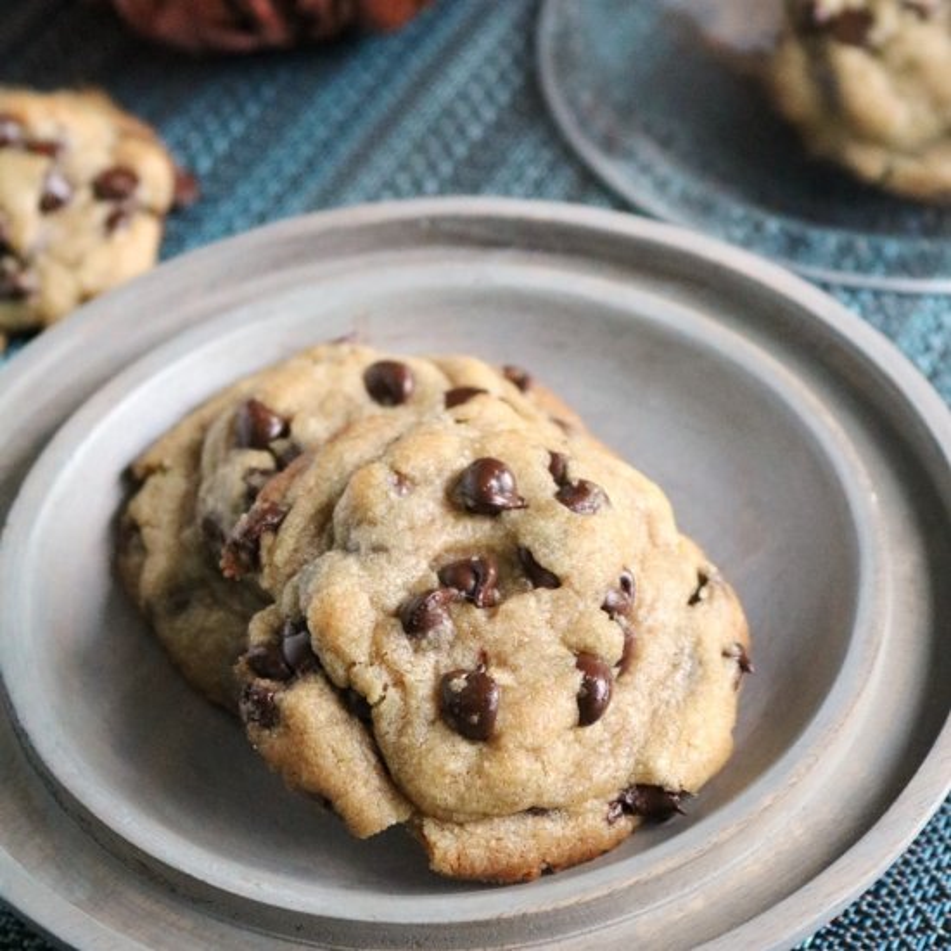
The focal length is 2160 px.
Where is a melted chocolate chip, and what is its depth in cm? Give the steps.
Location: (249, 538)
Endpoints: (223, 574), (274, 502)
Apparent size = sqrt((274 - 223)**2 + (574 - 502)**2) = 88 px
True size ~ 1.4 cm
Depth = focal length * true size / apparent size = 2160 * 1.4 / 88 = 34.4 cm
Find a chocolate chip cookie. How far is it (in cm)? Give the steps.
Location: (488, 638)
Endpoints: (249, 521), (723, 759)
Apparent size = sqrt((723 - 249)**2 + (759 - 521)**2) = 530 px
True size ~ 8.0 cm
Depth = focal length * true size / apparent size = 2160 * 8.0 / 530 = 32.6 cm
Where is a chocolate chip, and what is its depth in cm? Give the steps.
Location: (469, 702)
Endpoints: (460, 670), (481, 739)
Apparent size = sqrt((481 - 460)**2 + (739 - 670)**2) = 72 px
True size ~ 1.1 cm
Depth = focal length * true size / apparent size = 2160 * 1.1 / 72 = 33.0 cm
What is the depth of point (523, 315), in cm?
40.5
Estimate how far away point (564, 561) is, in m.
0.329
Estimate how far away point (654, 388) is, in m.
0.396
